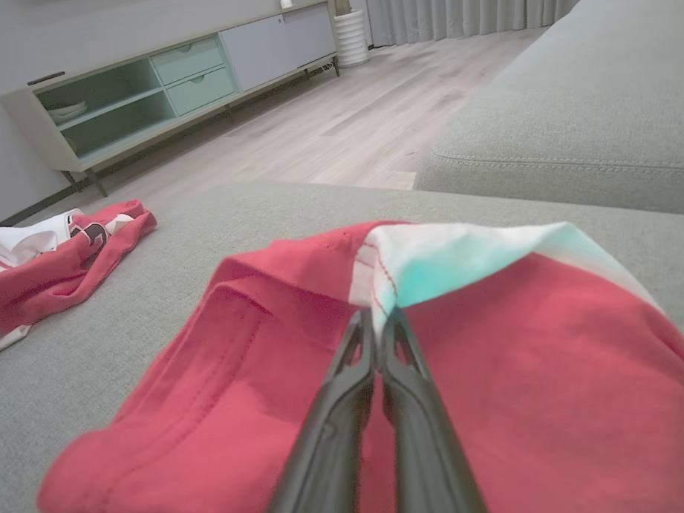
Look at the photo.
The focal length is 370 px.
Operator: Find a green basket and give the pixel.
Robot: green basket not found
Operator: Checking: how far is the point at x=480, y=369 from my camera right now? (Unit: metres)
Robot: 0.10
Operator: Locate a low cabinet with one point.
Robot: x=160, y=90
